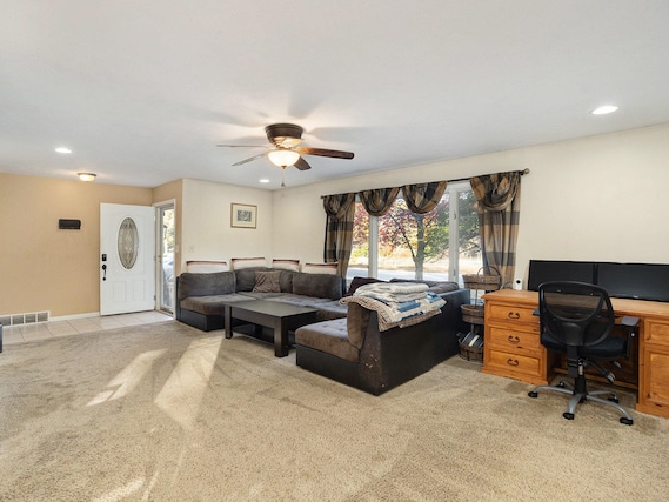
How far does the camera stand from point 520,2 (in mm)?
1672

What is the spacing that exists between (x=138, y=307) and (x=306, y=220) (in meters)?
3.47

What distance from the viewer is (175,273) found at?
6133mm

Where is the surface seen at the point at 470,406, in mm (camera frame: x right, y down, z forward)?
(1059, 1207, 2816)

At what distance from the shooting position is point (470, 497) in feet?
5.86

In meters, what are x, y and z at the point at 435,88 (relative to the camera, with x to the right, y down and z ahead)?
(0.72, -1.15, 2.56)

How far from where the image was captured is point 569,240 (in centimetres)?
371

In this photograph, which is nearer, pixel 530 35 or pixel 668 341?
pixel 530 35

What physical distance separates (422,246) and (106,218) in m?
5.35

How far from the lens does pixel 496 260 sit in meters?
4.11

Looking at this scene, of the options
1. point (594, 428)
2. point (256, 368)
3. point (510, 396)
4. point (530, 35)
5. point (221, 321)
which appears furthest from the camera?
point (221, 321)

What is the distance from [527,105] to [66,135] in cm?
427

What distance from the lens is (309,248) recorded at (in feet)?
21.1

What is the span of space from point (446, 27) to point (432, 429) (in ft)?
7.97

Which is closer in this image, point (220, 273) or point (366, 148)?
point (366, 148)

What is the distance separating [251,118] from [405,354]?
8.16 ft

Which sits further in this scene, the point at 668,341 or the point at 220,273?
the point at 220,273

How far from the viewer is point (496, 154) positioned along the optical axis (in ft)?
13.8

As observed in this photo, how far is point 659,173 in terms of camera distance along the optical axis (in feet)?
10.6

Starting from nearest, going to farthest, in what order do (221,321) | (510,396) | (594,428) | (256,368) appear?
(594,428), (510,396), (256,368), (221,321)

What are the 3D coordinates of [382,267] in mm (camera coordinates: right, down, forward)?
(728, 249, 5475)

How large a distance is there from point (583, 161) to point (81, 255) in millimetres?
7341

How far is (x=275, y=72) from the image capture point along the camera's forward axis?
2.32 meters
